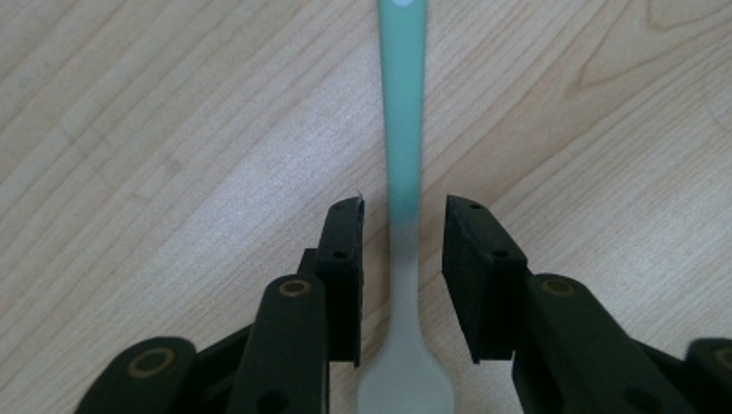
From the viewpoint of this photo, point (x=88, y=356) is 133 mm away.
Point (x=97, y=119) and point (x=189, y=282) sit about 63 mm from each other.
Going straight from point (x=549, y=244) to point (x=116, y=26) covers 160 mm.
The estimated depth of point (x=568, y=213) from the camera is 121 mm.
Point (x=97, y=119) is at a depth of 126 mm.
